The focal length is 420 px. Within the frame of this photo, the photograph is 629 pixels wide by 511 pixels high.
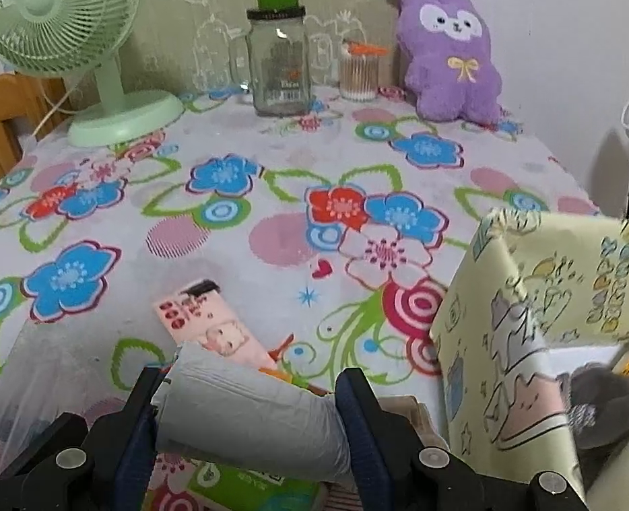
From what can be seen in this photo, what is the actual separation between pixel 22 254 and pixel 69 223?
0.181 feet

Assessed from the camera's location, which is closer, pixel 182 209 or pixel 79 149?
pixel 182 209

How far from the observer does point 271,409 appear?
0.10 m

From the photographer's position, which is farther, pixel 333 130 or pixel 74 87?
pixel 74 87

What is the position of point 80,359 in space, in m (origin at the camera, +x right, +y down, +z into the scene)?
(-0.145, 0.065, 0.224)

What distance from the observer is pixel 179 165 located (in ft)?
1.36

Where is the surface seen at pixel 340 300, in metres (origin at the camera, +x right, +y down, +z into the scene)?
(0.017, 0.029, 0.265)

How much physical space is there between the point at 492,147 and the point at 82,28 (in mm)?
480

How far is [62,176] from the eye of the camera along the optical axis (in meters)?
0.42

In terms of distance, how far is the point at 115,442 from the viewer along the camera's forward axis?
0.246 ft

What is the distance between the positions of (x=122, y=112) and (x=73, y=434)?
49.9 centimetres

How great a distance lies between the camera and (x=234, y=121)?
1.653 ft

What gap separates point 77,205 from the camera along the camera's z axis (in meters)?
0.36

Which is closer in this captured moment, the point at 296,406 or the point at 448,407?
the point at 296,406

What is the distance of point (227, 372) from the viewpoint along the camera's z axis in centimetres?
10.3

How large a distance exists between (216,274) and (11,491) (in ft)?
0.75

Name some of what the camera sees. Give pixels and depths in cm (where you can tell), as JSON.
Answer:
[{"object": "purple plush rabbit", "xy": [451, 55], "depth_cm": 47.1}, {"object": "glass mason jar mug", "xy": [277, 65]}, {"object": "rolled grey cloth", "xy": [256, 425], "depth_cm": 9.7}, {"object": "pink printed packet", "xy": [202, 321], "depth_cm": 23.9}, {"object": "yellow cartoon-print box", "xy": [525, 324], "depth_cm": 12.1}, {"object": "mint green desk fan", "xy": [60, 21], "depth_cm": 33.0}]

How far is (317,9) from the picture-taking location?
0.55 metres
